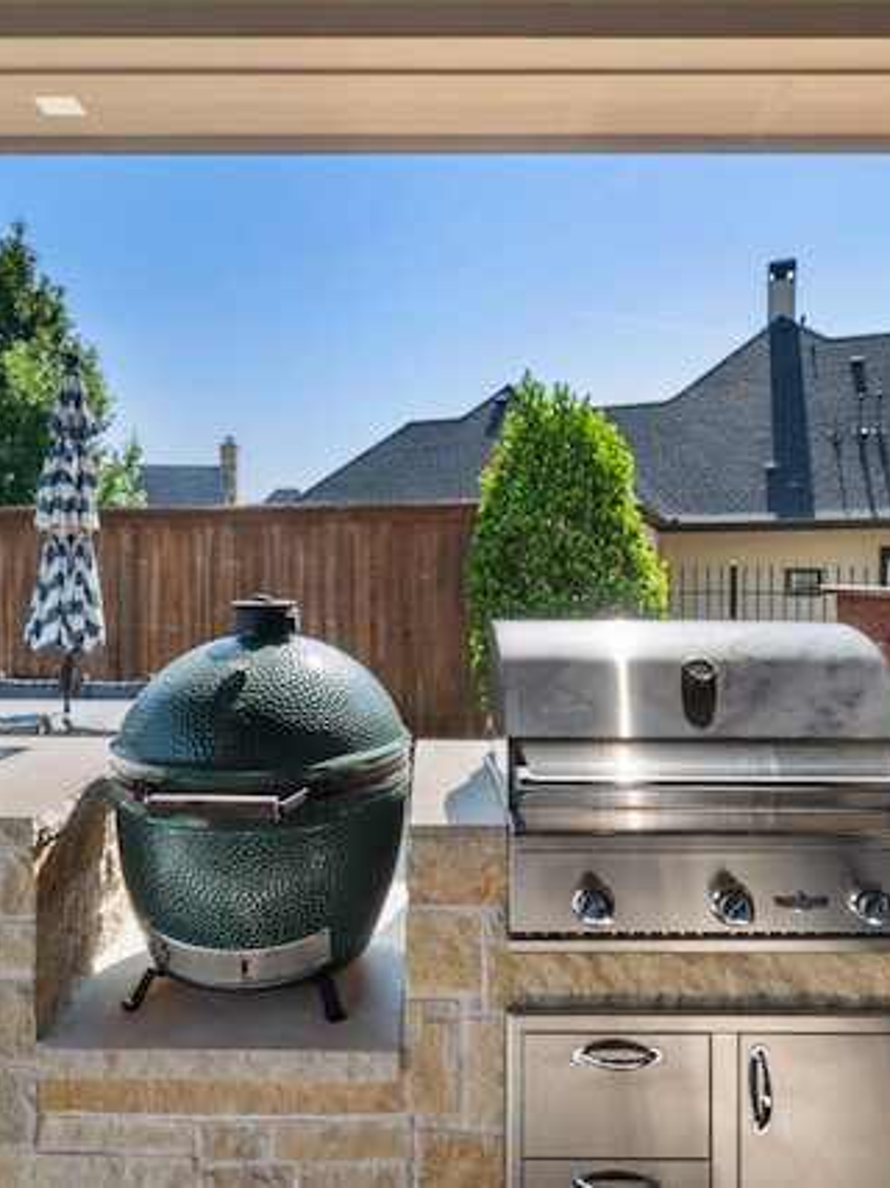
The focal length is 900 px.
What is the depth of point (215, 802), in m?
1.867
